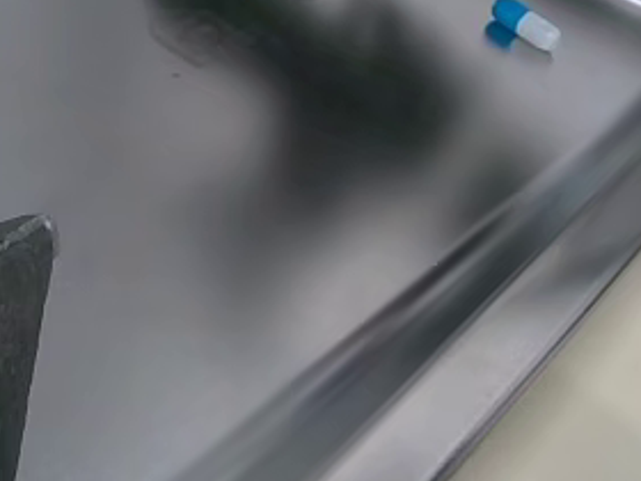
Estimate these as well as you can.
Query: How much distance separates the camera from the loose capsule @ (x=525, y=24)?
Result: 24 cm
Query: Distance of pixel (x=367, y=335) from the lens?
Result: 15 cm
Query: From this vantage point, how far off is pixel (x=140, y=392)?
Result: 13 cm
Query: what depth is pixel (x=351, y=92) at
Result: 21 cm
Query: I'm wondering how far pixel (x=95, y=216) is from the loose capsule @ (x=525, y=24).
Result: 13 cm
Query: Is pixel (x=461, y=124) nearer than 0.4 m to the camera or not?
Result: yes
